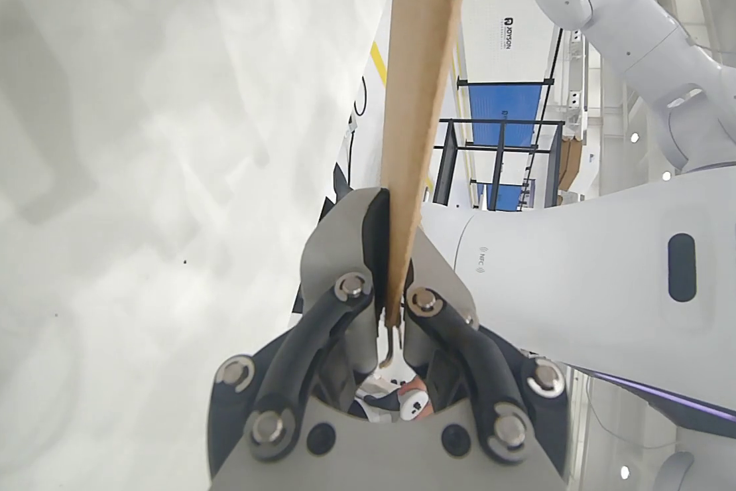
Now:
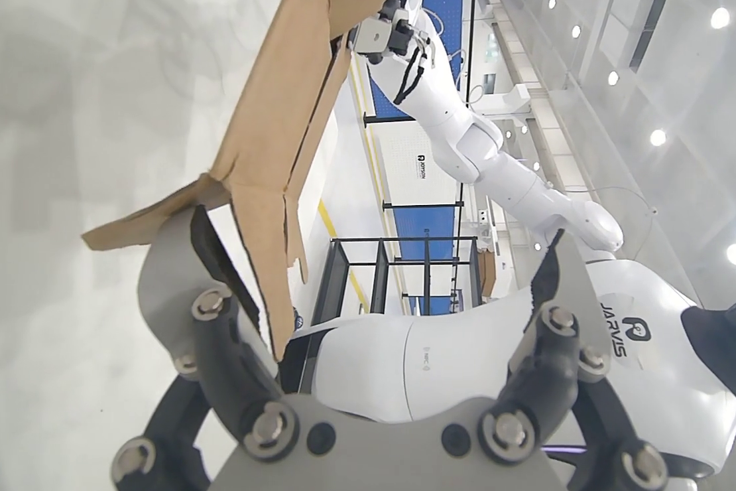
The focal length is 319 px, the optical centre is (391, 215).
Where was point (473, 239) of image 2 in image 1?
[559, 124]
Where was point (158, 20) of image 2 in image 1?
out of view
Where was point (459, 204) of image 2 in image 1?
[548, 81]
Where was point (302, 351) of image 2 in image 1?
hidden
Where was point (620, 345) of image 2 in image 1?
out of view
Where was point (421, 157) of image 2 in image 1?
[508, 20]
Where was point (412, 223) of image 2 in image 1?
[489, 103]
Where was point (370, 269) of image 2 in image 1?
[438, 152]
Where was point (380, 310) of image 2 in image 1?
[444, 195]
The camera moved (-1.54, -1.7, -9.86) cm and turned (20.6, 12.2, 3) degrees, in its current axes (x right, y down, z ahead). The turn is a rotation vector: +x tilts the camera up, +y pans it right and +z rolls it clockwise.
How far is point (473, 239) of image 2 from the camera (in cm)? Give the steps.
In image 1: (559, 124)
Lens distortion: small
With the camera's turn undone = (559, 124) rotated by (-20.6, -12.2, -3) degrees = (474, 238)
Disparity in x = 474 − 473 = 1 px, too small to triangulate
Depth by eye ≈ 220.1 cm
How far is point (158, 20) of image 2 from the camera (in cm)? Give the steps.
In image 1: out of view, so can't triangulate
Depth by eye ≈ 23.4 cm
